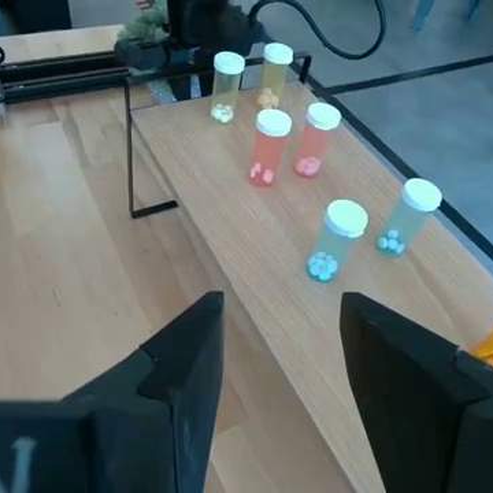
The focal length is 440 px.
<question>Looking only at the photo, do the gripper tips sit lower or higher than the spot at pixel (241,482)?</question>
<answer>In the photo, the gripper tips appear higher than the spot at pixel (241,482).</answer>
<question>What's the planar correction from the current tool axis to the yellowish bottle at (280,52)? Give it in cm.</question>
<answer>Move 3.2 centimetres to the right and 8.1 centimetres up to align with the yellowish bottle at (280,52).</answer>
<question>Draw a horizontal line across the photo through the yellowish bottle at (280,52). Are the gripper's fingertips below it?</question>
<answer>Yes.</answer>
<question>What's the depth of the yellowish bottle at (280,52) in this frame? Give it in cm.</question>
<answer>Looks like 41.0 centimetres.</answer>
